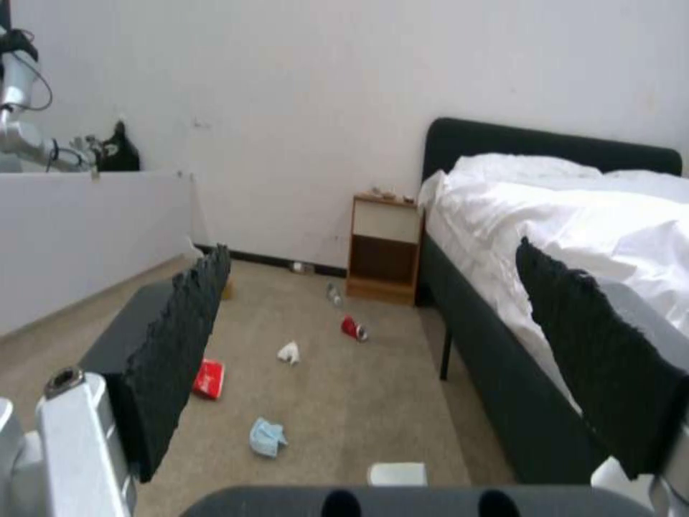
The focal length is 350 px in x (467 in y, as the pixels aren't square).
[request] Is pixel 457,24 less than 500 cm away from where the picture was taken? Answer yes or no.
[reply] yes
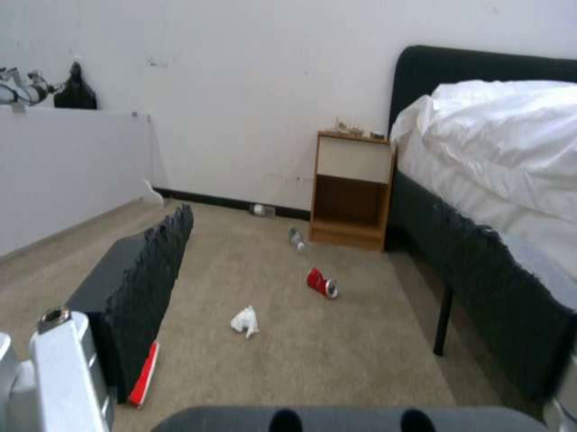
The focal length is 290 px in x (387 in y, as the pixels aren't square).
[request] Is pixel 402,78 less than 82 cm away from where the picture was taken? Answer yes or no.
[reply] no
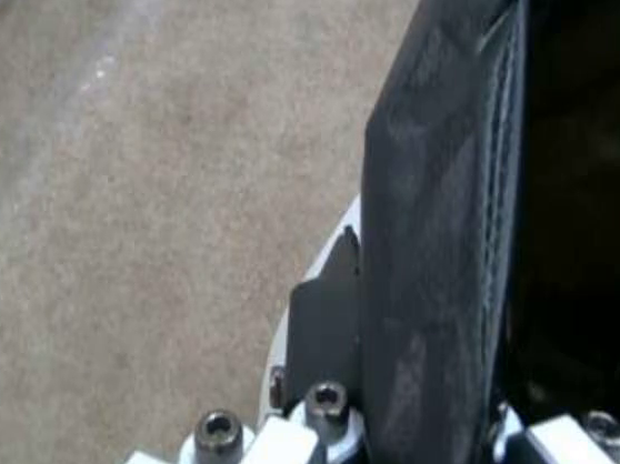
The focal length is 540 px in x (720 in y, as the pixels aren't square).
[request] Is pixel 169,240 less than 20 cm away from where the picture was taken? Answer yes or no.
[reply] no
